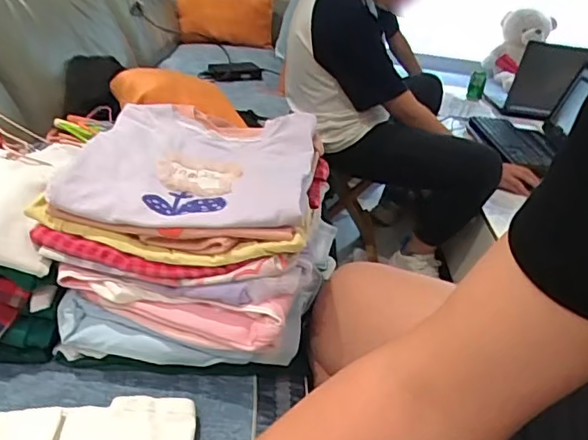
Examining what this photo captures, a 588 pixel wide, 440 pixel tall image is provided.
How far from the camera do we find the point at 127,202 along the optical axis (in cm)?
60.4

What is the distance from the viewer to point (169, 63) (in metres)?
1.839

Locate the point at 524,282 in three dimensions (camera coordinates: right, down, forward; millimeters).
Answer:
(113, 30, 266)

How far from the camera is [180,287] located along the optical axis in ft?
1.977

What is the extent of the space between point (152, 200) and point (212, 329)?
159mm

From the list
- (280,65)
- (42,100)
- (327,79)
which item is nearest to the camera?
(42,100)

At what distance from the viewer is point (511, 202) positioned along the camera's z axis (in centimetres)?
138.7

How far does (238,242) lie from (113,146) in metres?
0.221

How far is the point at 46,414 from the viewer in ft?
1.906

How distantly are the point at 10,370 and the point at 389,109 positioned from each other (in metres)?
1.026

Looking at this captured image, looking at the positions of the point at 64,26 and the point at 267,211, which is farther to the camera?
the point at 64,26

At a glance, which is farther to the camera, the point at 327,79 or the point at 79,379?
the point at 327,79

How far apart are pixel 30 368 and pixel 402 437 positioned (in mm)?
500

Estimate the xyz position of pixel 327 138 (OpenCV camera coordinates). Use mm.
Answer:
(87, -213, 1431)

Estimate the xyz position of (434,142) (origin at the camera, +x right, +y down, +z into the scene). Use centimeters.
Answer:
(36.6, -20.3, 142.5)

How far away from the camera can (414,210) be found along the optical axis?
5.994ft

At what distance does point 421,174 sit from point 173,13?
3.311 feet

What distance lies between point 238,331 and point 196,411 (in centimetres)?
9.6

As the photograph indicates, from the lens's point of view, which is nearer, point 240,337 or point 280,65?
point 240,337

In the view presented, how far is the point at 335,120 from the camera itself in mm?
1419

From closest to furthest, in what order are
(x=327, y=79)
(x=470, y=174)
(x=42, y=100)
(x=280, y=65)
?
(x=42, y=100) → (x=327, y=79) → (x=470, y=174) → (x=280, y=65)

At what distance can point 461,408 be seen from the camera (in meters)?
0.304

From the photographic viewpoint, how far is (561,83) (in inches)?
72.11
